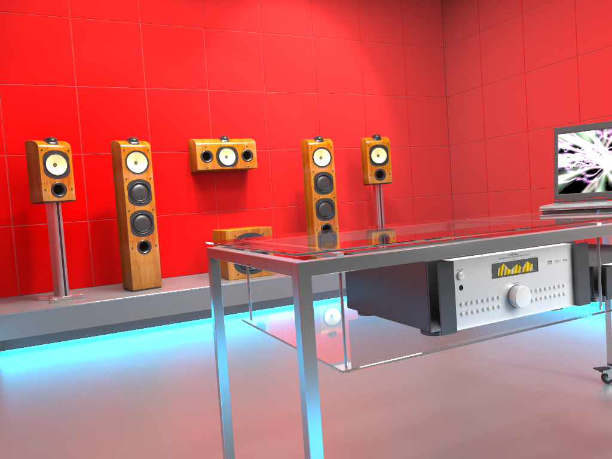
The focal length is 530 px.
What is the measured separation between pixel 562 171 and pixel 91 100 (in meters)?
3.37

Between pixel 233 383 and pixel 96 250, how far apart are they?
2.16 metres

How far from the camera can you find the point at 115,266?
4.06 metres

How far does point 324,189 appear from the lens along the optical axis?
424 cm

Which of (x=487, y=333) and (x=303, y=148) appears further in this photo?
(x=303, y=148)

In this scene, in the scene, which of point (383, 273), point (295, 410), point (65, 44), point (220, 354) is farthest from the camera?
point (65, 44)

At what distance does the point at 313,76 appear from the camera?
477 cm

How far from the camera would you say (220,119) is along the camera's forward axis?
14.5ft

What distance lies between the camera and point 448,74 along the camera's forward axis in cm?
538

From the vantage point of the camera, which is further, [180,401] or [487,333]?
[180,401]

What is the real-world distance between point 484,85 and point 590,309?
4.17 metres

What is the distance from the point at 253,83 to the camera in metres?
4.53

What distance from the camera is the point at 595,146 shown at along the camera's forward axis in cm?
180

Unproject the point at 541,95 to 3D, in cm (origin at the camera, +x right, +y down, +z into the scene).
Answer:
(196, -111, 441)

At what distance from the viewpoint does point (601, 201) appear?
5.53 ft

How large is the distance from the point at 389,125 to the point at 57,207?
308cm

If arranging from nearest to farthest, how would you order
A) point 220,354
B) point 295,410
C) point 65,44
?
1. point 220,354
2. point 295,410
3. point 65,44

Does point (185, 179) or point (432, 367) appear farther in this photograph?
point (185, 179)

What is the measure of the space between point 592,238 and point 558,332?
1656 millimetres

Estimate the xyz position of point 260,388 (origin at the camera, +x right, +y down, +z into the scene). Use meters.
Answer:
(-0.19, 0.67, 2.25)

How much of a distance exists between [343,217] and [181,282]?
170 centimetres

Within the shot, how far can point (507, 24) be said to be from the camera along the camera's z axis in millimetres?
4660

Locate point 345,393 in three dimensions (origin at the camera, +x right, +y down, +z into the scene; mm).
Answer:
(157, 656, 2120)
